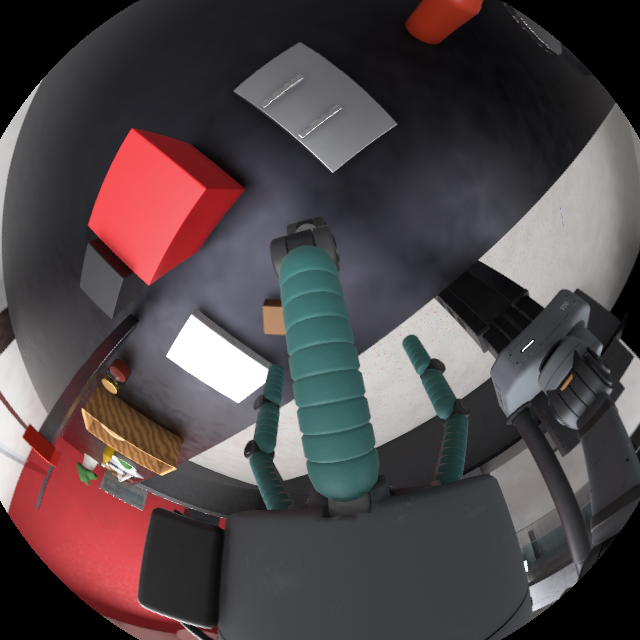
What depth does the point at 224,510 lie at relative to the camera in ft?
9.03

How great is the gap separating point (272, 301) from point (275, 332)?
0.06m

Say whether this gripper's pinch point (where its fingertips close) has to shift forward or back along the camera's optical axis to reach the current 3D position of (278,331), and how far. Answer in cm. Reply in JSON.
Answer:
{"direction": "forward", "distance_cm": 22.7}

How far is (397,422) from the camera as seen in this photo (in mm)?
2400

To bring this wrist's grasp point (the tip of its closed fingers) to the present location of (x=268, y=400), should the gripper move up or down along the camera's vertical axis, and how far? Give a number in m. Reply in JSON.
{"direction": "down", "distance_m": 0.062}

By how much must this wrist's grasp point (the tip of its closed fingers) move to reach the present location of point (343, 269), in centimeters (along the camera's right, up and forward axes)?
(2.9, 9.1, 20.2)

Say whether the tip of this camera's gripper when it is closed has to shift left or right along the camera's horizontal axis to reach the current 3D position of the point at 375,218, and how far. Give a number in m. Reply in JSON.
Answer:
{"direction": "right", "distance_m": 0.080}

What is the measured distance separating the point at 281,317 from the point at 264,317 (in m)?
0.03

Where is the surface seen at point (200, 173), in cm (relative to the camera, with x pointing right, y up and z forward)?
(-13.0, 16.0, 18.0)

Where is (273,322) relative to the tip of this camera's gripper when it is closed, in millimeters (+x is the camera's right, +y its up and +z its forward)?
(-95, -2, 216)

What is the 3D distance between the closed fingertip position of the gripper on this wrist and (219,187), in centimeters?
19.5

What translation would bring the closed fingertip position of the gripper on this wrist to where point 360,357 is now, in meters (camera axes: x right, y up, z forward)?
(0.318, -0.302, 1.590)

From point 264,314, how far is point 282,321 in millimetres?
35

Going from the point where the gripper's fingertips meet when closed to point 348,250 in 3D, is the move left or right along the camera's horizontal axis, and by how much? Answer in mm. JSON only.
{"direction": "right", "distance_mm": 36}

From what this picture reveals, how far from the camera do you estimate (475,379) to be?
211.6 cm

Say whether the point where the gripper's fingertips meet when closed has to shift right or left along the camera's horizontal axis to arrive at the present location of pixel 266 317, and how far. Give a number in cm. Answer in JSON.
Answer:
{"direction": "left", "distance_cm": 10.7}

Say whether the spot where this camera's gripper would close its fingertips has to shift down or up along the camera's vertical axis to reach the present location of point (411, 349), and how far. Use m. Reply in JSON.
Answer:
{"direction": "down", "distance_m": 0.022}

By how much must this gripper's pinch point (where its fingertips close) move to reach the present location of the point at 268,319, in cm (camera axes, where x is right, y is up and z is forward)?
(-10.3, 0.4, 21.2)

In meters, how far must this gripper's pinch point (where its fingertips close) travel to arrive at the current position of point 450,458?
0.13

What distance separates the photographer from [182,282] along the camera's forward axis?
0.37m
